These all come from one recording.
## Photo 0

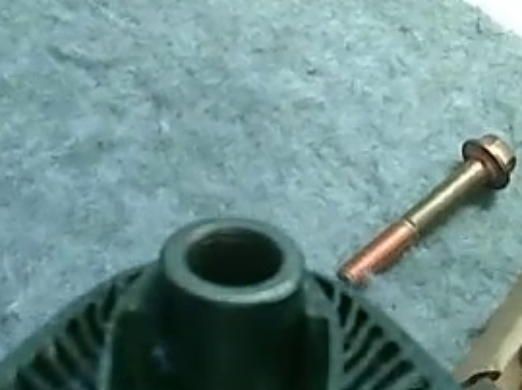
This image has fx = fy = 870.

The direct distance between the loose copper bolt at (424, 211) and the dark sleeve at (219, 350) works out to 190 millimeters.
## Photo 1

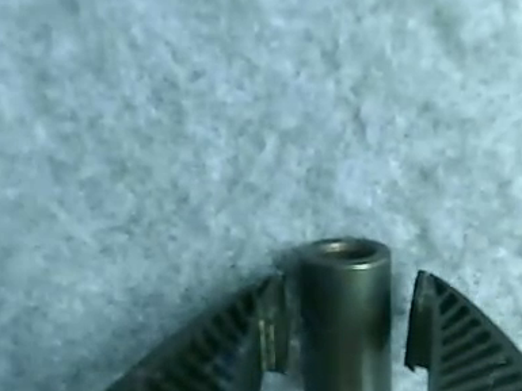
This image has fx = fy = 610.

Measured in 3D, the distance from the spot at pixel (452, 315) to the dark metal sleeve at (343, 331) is 20 millimeters.
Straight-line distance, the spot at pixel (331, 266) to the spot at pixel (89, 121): 53 millimeters.
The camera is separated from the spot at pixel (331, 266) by 108 millimeters.
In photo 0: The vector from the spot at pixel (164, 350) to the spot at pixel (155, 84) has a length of 204 millimeters.
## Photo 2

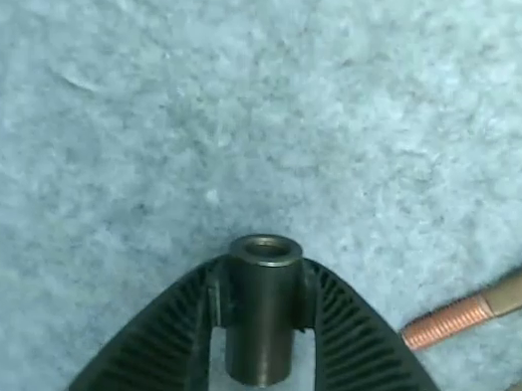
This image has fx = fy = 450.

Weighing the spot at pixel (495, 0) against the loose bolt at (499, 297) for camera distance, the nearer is the spot at pixel (495, 0).
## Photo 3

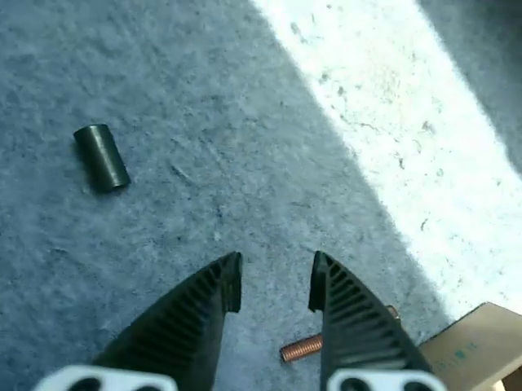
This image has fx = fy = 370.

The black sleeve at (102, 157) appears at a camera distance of 192 millimeters.
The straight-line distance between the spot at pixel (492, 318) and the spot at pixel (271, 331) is 139 millimeters.
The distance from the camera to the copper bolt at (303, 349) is 221 millimeters.
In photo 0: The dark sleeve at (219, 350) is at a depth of 112 millimeters.
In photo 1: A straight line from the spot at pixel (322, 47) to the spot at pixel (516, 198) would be 50 millimeters long.
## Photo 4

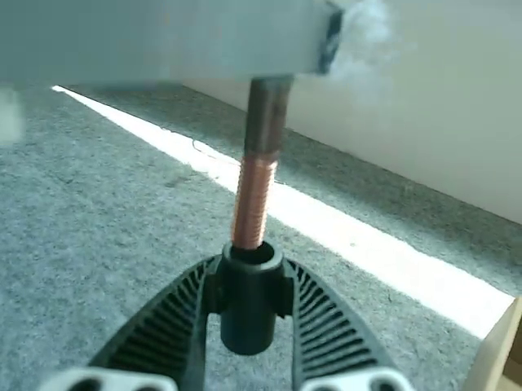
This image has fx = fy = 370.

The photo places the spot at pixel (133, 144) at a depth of 430 millimeters.
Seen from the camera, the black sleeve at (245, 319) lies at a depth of 118 millimeters.
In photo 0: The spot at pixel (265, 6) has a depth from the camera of 330 millimeters.
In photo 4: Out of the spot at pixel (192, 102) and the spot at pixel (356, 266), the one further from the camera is the spot at pixel (192, 102).
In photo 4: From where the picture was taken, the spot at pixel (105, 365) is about 76 millimeters away.
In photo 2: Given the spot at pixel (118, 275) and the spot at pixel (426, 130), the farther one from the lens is the spot at pixel (118, 275).
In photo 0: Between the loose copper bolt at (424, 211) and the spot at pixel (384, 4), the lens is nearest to the loose copper bolt at (424, 211).
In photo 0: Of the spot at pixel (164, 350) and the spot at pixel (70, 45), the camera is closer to the spot at pixel (164, 350).
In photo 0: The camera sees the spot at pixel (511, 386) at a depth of 278 millimeters.
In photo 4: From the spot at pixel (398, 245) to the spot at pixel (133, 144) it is 312 millimeters.
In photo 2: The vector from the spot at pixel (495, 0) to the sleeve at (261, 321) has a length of 97 millimeters.
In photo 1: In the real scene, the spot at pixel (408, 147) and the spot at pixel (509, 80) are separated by 24 millimeters, point to point.
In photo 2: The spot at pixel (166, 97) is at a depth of 119 millimeters.
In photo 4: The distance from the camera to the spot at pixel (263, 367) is 228 millimeters.
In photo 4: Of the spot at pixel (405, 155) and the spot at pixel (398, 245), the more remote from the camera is the spot at pixel (405, 155).
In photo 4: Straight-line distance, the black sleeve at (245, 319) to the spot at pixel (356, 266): 215 millimeters.
